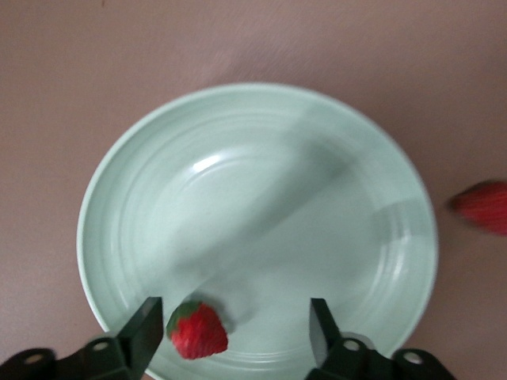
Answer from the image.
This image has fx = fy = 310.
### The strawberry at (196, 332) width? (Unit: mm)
30 millimeters

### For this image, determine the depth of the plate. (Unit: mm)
180 millimeters

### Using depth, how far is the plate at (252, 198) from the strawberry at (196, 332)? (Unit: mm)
87 millimeters

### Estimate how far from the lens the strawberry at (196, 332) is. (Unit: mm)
184 millimeters

